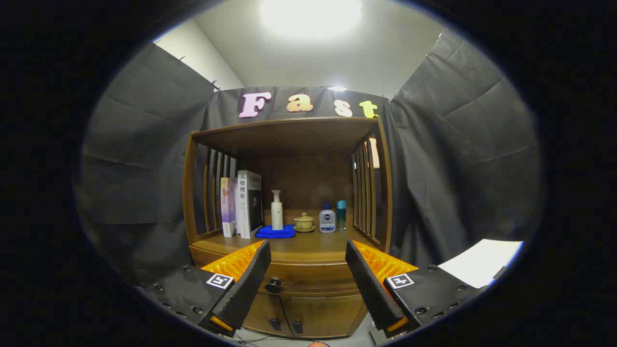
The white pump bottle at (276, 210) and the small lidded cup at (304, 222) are 118 millimetres apart.
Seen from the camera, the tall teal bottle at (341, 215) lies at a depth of 592 millimetres.
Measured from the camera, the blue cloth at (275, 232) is 521 millimetres away.
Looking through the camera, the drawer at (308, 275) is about 306 millimetres away.
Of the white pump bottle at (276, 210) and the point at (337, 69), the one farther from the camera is the point at (337, 69).
